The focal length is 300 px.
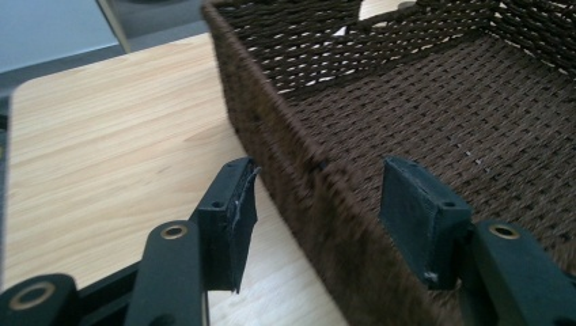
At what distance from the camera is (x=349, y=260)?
0.150 meters

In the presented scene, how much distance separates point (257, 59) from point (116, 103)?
18.0 centimetres

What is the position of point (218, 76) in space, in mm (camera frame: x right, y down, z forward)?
(-85, -105, 357)

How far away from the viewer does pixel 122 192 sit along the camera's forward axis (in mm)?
265

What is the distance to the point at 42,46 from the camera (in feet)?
4.013

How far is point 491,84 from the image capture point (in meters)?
0.330

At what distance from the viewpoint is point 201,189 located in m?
0.266

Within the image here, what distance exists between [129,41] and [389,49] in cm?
146.2

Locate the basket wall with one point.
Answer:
(265,116)

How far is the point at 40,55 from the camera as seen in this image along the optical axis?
1.241 meters

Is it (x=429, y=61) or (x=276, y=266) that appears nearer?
(x=276, y=266)

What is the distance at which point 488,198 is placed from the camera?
0.809 ft

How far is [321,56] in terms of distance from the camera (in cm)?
29.8

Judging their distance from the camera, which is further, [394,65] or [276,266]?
[394,65]

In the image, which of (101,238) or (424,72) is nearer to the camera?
(101,238)

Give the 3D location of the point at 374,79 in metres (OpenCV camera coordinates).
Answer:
(0.097, -0.095, 0.334)

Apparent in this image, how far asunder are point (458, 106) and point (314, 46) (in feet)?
0.542

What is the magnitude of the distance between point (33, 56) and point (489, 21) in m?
1.610
